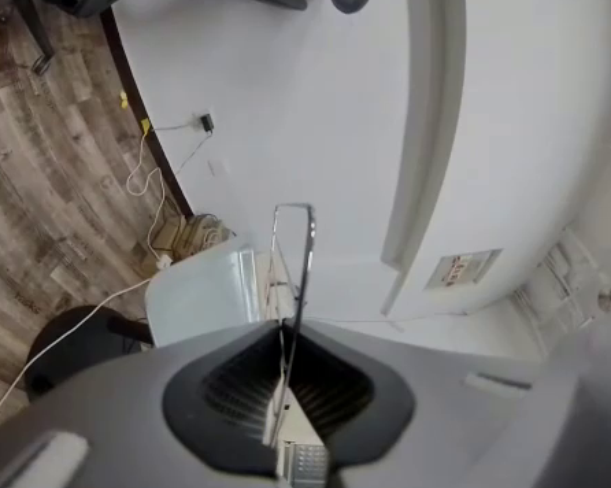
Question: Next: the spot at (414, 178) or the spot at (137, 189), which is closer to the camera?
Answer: The spot at (137, 189).

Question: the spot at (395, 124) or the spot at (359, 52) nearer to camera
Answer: The spot at (359, 52).

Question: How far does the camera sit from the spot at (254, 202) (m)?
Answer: 1.104 m.

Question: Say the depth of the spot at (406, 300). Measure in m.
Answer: 1.601 m.

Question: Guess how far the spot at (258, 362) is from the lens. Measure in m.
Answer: 0.091 m.

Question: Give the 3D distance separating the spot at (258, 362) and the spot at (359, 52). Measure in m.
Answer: 0.968 m.

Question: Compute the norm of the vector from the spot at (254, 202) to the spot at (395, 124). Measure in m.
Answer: 0.812 m.

